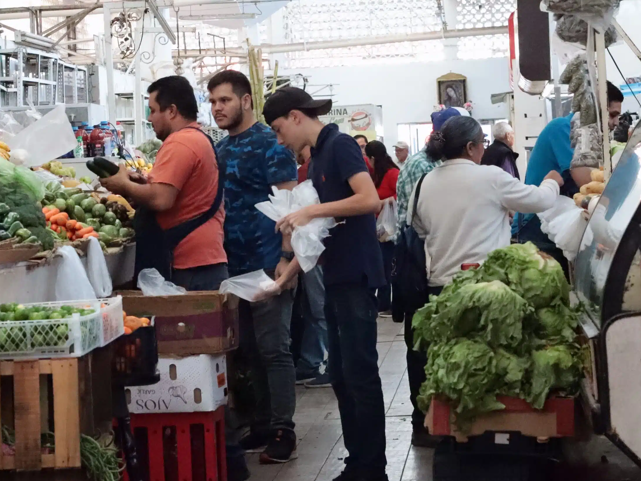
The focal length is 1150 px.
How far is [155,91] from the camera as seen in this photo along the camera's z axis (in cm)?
535

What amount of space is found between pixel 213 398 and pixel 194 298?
1.43 feet

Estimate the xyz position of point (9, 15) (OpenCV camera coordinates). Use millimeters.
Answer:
(-4886, -3536, 17732)

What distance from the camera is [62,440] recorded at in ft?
11.8

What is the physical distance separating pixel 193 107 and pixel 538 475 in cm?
255

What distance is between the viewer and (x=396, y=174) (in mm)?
9464

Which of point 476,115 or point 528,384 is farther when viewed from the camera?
point 476,115

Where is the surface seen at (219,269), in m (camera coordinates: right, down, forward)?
(-0.48, 0.14, 5.43)

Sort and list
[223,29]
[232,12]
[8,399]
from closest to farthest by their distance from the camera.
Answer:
[8,399] < [232,12] < [223,29]

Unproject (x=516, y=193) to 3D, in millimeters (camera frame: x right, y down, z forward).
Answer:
(891, -216, 5279)

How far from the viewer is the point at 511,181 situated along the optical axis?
528 cm

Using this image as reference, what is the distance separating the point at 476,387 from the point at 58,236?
291cm

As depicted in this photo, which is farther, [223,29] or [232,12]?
[223,29]

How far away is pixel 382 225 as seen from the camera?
308 inches

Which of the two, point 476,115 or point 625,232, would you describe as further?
point 476,115

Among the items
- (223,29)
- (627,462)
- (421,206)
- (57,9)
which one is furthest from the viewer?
(223,29)

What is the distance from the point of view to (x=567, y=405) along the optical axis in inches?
135

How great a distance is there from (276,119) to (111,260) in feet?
5.70

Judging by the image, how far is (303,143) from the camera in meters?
4.99

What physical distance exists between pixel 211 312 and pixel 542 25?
4.00m

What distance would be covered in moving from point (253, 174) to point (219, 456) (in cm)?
136

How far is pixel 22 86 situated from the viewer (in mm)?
14283

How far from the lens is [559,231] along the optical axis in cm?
468
